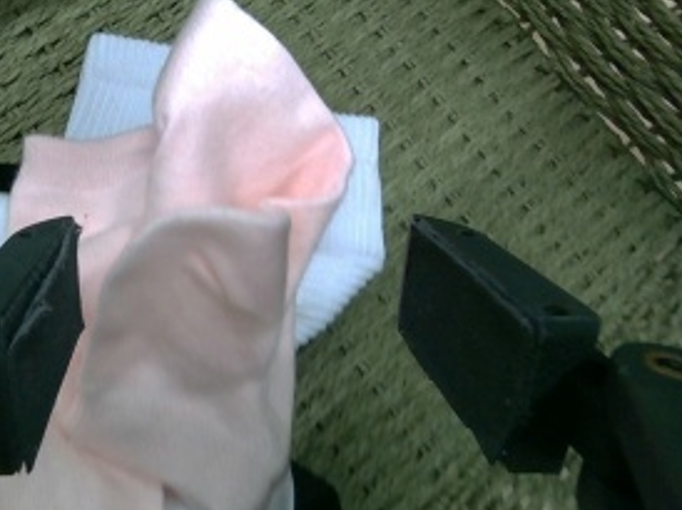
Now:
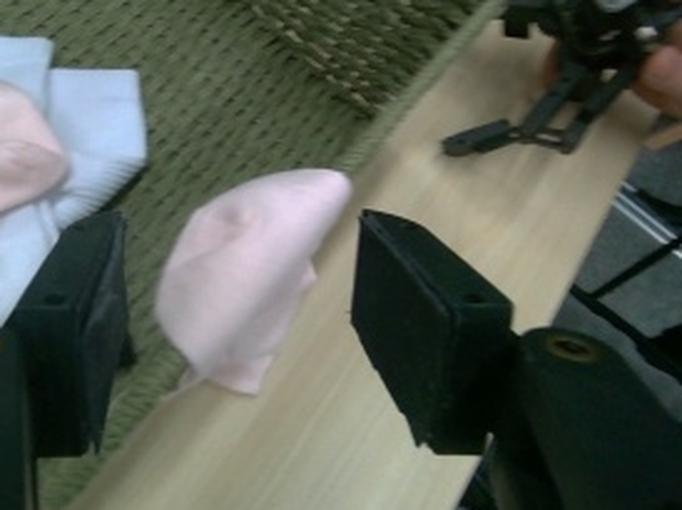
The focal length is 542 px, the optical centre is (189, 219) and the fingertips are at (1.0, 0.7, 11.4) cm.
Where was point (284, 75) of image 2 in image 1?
[569, 142]
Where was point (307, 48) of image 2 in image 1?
[612, 106]
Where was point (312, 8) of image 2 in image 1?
[653, 54]
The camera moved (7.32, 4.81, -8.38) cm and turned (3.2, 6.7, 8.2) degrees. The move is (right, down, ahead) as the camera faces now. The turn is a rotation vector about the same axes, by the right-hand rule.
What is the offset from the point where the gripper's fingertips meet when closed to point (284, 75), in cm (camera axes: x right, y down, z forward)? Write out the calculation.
Same point in image 1: (569, 142)
Lens distortion: small
Corrected for the turn = (569, 142) rotated by (-3.2, -6.7, -8.2) degrees = (467, 132)
Shift in x = 467 - 284 = 183 px
Pixels from centre = 467 - 189 = 278 px
Depth = (focal length * move right - pixels from centre * move ahead) / shift = (542 * 7.32 - 278 * (-8.38)) / 183 = (3967.44 - (-2329.64)) / 183 = 6297.08 / 183 = 34.4 cm
Right of the camera = (x - centre x) * depth / focal length = (284 - 189) * 34.4 / 542 = 6.0 cm
Down from the camera = (y - centre y) * depth / focal length = (75 - 219) * 34.4 / 542 = -9.1 cm
From the fingertips = (right, down, depth) - fingertips = (6.0, -9.1, 34.4) - (1.0, 0.7, 11.4) = (5.0, -9.8, 23.0) cm
Between the fingers? no
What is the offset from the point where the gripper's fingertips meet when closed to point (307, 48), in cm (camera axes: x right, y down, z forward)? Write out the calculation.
Same point in image 1: (612, 106)
Lens distortion: small
Corrected for the turn = (612, 106) rotated by (-3.2, -6.7, -8.2) degrees = (498, 95)
Shift in x = 498 - 307 = 191 px
Pixels from centre = 498 - 189 = 309 px
Depth = (focal length * move right - pixels from centre * move ahead) / shift = (542 * 7.32 - 309 * (-8.38)) / 191 = (3967.44 - (-2589.42)) / 191 = 6556.86 / 191 = 34.3 cm
Right of the camera = (x - centre x) * depth / focal length = (307 - 189) * 34.3 / 542 = 7.5 cm
Down from the camera = (y - centre y) * depth / focal length = (48 - 219) * 34.3 / 542 = -10.8 cm
From the fingertips = (right, down, depth) - fingertips = (7.5, -10.8, 34.3) - (1.0, 0.7, 11.4) = (6.5, -11.5, 22.9) cm
Between the fingers? no
